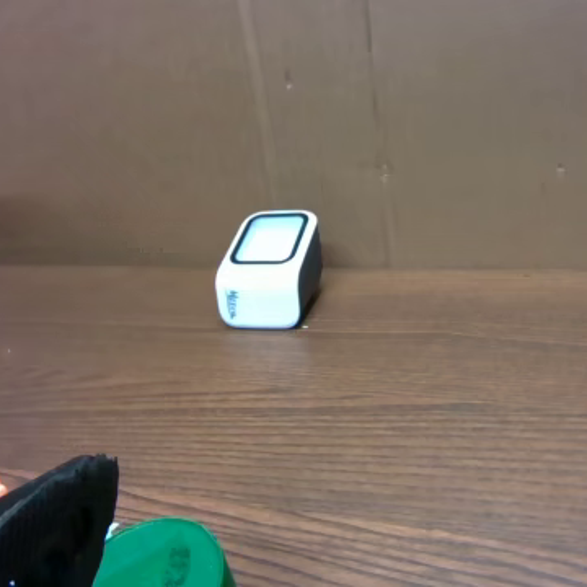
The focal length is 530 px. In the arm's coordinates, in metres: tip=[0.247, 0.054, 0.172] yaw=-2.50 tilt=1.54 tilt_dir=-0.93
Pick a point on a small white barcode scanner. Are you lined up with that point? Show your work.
Small white barcode scanner: at (266, 282)
Spot straight below the gripper: below the picture
Error right in the picture ≈ -0.115 m
Error up in the picture ≈ 0.396 m
Picture right, in the arm's axes = (cos(yaw), sin(yaw)) = (cos(-2.50), sin(-2.50)) = (-0.801, -0.598)
Picture up, in the arm's axes = (-sin(yaw), cos(yaw)) = (0.598, -0.801)
Move = error right × picture right + error up × picture up = -0.115 × (-0.801, -0.598) + 0.396 × (0.598, -0.801) = (0.329, -0.248) m
New position = tip + move = (0.247, 0.054) + (0.329, -0.248) = (0.576, -0.194) m
Length of the move = √(0.329² + (-0.248)²) = 0.412 m
Lined up (within 0.02 m)? 0.412 ≥ 0.02, so no
